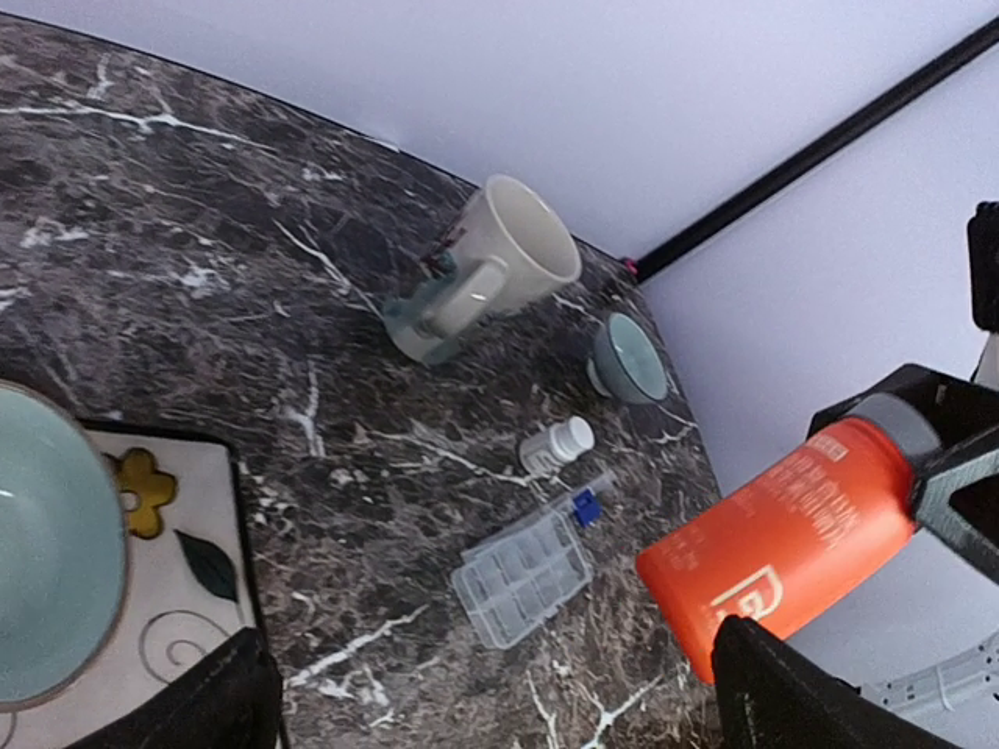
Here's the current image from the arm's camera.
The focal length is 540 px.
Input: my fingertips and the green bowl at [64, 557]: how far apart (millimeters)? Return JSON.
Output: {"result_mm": 185}
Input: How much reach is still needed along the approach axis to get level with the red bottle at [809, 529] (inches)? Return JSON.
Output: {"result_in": 1.7}
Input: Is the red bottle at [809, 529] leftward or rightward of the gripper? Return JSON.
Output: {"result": "right"}
